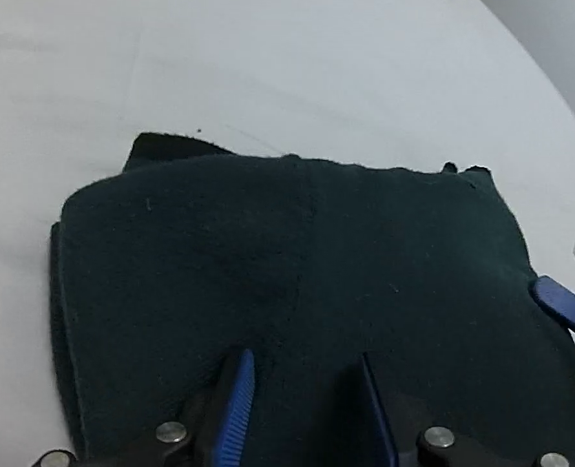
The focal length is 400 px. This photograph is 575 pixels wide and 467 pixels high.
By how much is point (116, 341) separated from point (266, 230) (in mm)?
61

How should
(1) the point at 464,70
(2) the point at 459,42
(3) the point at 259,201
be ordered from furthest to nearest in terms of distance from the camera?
(2) the point at 459,42, (1) the point at 464,70, (3) the point at 259,201

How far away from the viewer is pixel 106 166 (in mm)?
145

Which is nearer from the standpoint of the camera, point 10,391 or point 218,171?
point 10,391

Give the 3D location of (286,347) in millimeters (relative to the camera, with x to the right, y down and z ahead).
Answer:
(0, 37, 124)

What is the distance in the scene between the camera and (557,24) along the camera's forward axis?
1.243 meters

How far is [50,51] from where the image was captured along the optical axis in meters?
0.158

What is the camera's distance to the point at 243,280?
128 mm

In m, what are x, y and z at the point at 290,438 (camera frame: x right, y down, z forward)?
(0.001, 0.063, 0.110)

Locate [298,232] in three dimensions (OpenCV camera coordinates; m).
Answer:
(0.004, 0.000, 0.138)

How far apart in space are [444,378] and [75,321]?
12.9cm

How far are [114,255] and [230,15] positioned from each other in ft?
0.678

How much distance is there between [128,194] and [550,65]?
1.807m

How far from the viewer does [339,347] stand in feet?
0.421

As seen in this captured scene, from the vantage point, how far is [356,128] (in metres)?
0.237

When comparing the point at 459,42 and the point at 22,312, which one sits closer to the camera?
the point at 22,312

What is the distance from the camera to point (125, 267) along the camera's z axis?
0.119 m

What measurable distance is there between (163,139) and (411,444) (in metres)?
0.146

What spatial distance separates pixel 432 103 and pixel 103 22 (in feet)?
0.874

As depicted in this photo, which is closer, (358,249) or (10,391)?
(10,391)

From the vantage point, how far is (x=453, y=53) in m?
0.439

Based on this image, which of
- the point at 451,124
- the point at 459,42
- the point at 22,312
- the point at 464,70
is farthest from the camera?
the point at 459,42

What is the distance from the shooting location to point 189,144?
0.540 ft
